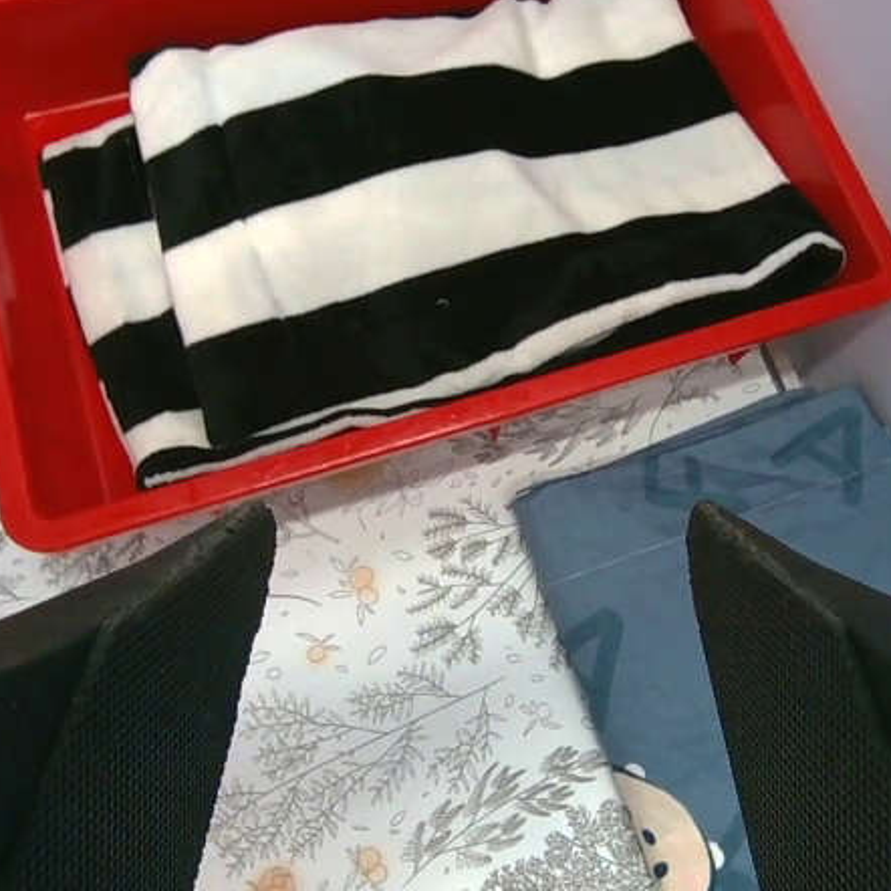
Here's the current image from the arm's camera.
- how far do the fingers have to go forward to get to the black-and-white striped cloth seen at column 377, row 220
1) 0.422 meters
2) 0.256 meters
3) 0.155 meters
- 2)
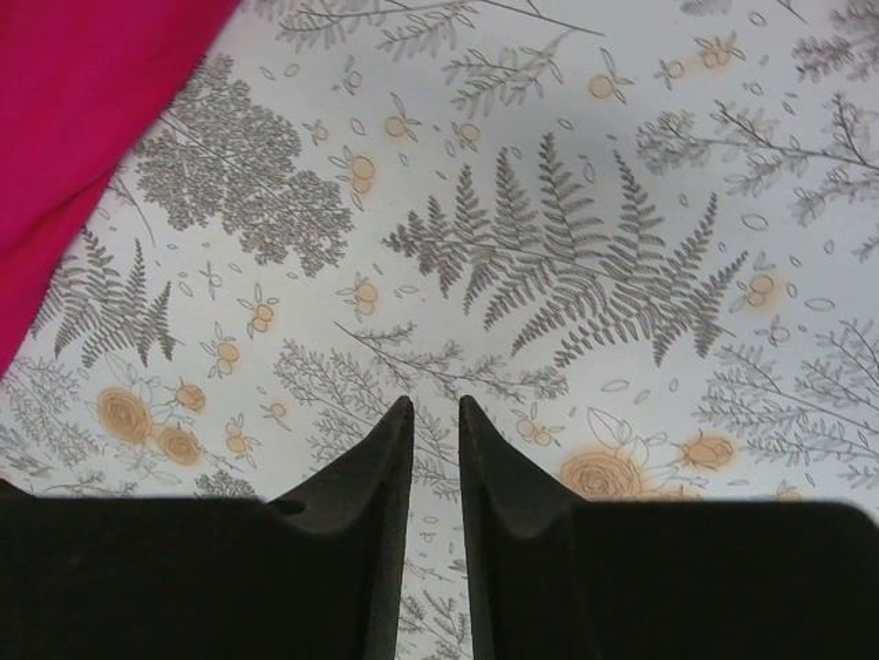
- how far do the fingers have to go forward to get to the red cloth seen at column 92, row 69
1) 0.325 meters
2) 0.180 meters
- 2)
